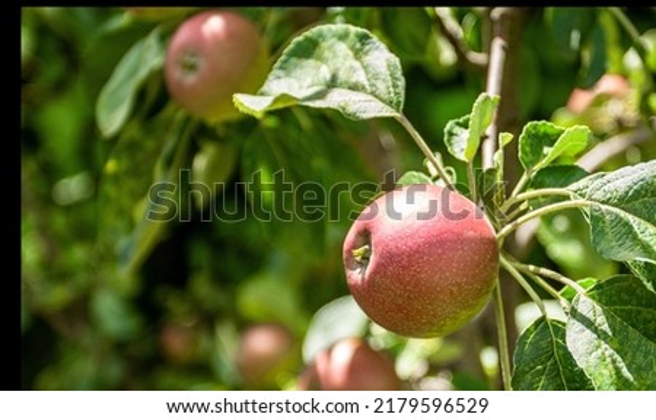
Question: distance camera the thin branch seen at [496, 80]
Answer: That's 793 mm.

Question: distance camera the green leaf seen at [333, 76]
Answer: 736 mm from the camera.

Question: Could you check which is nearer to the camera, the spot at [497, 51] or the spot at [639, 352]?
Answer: The spot at [639, 352] is nearer the lens.

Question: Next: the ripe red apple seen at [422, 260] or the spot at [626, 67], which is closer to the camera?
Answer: That's the ripe red apple seen at [422, 260].

